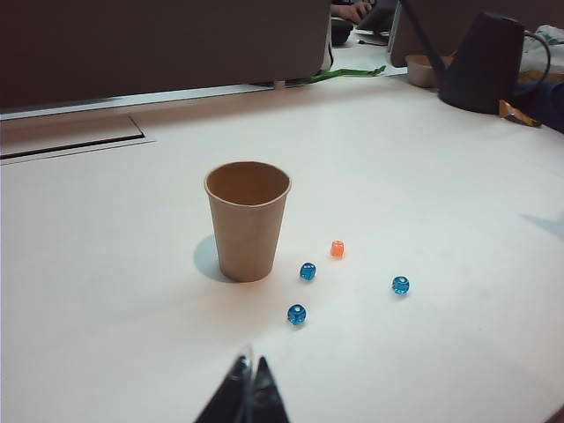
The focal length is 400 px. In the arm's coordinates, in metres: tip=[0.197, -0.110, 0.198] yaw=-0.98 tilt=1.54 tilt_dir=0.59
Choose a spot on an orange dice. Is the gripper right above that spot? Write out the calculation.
Orange dice: at (336, 248)
Where the gripper would land: below the image
Error right in the image ≈ 0.058 m
Error up in the image ≈ 0.272 m
Image right, in the arm's axes = (cos(yaw), sin(yaw)) = (cos(-0.98), sin(-0.98)) = (0.557, -0.830)
Image up, in the arm's axes = (-sin(yaw), cos(yaw)) = (0.830, 0.557)
Move = error right × image right + error up × image up = 0.058 × (0.557, -0.830) + 0.272 × (0.830, 0.557) = (0.258, 0.103) m
Target = tip + move = (0.197, -0.110) + (0.258, 0.103) = (0.455, -0.007) m
Distance to move = √(0.258² + 0.103²) = 0.278 m
Lined up (within 0.02 m)? 0.278 ≥ 0.02, so no
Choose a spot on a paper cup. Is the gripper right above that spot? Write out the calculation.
Paper cup: at (247, 218)
Where the gripper would land: below the image
Error right in the image ≈ -0.025 m
Error up in the image ≈ 0.207 m
Image right, in the arm's axes = (cos(yaw), sin(yaw)) = (cos(-0.98), sin(-0.98)) = (0.557, -0.830)
Image up, in the arm's axes = (-sin(yaw), cos(yaw)) = (0.830, 0.557)
Move = error right × image right + error up × image up = -0.025 × (0.557, -0.830) + 0.207 × (0.830, 0.557) = (0.158, 0.136) m
Target = tip + move = (0.197, -0.110) + (0.158, 0.136) = (0.355, 0.026) m
Distance to move = √(0.158² + 0.136²) = 0.208 m
Lined up (within 0.02 m)? 0.208 ≥ 0.02, so no
